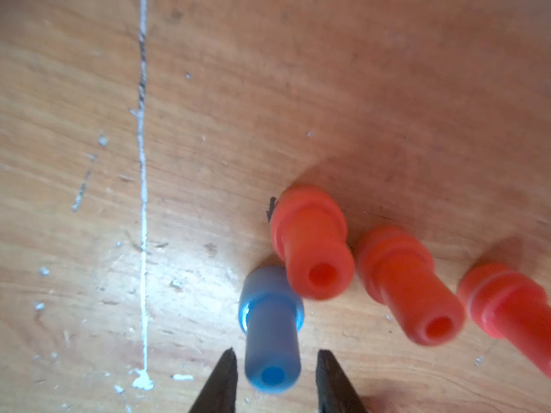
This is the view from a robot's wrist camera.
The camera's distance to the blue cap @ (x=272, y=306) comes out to 9.1 cm.
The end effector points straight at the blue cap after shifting 0.3 cm left and 2.2 cm up.
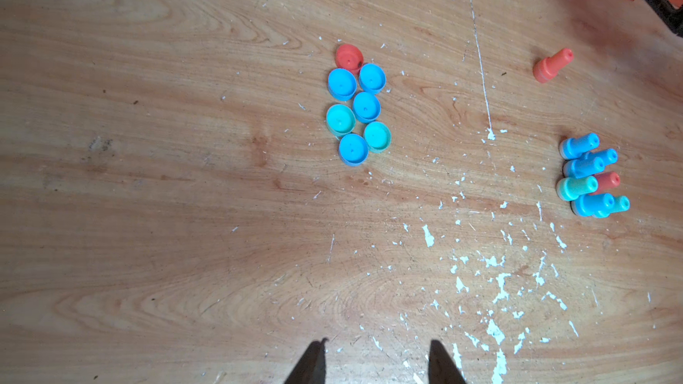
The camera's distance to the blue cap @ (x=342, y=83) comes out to 24.3 cm.
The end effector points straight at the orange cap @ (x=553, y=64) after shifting 22.1 cm right and 9.1 cm up.
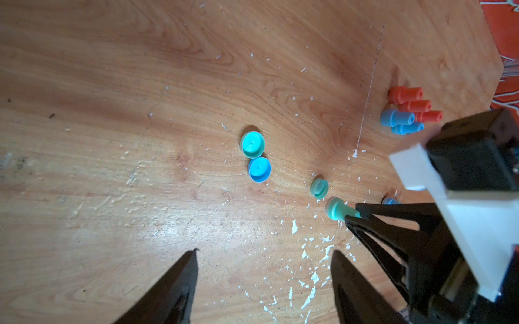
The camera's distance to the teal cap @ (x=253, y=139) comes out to 19.1 cm.
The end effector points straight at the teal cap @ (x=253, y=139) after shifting 1.0 cm left and 1.7 cm up.
